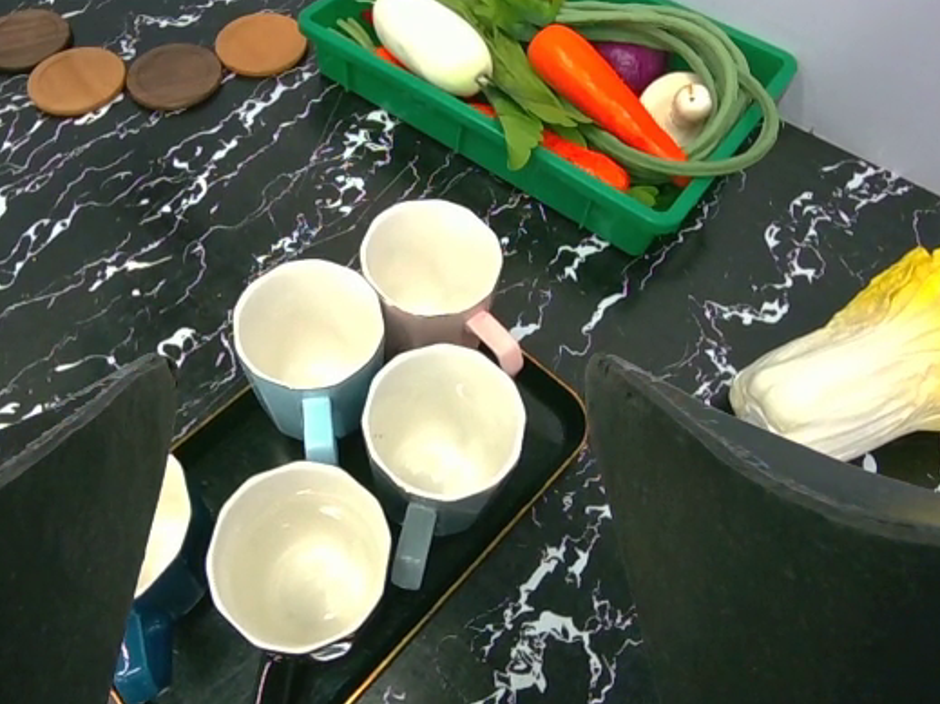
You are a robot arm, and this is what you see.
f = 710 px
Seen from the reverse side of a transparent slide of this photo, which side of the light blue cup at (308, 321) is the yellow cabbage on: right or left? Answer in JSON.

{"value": "left"}

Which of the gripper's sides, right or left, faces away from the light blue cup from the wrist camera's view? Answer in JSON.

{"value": "right"}

